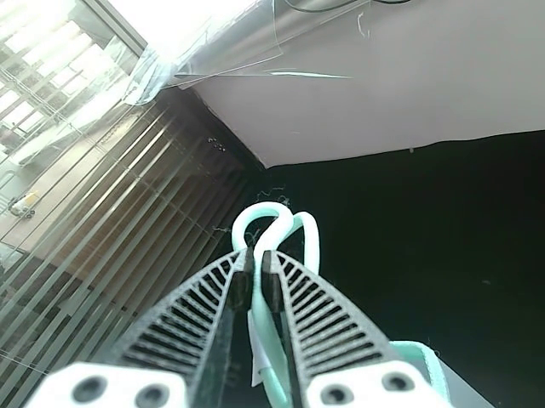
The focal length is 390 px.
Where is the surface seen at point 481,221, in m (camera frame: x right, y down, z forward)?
(0.243, 0.026, 0.442)

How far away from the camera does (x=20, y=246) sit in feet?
1.718

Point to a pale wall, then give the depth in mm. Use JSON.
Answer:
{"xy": [427, 76], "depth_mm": 455}

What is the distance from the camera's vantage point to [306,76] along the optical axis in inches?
20.59

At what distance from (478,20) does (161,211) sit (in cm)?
51.4

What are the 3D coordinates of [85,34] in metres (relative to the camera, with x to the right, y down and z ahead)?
(-0.267, -0.240, 0.568)

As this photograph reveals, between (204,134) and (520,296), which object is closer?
(520,296)

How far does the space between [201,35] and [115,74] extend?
0.596ft

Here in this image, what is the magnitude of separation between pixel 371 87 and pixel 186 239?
39.8 cm

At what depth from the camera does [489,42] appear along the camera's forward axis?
0.392 metres

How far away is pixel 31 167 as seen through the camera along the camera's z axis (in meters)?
0.529

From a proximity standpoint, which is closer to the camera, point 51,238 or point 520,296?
point 520,296

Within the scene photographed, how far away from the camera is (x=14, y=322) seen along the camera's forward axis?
1.698ft

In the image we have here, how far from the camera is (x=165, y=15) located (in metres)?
0.559

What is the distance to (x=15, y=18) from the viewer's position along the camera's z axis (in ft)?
1.651

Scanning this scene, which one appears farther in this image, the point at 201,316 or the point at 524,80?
the point at 524,80

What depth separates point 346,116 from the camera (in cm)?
56.2

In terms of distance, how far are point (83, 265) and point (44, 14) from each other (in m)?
0.355
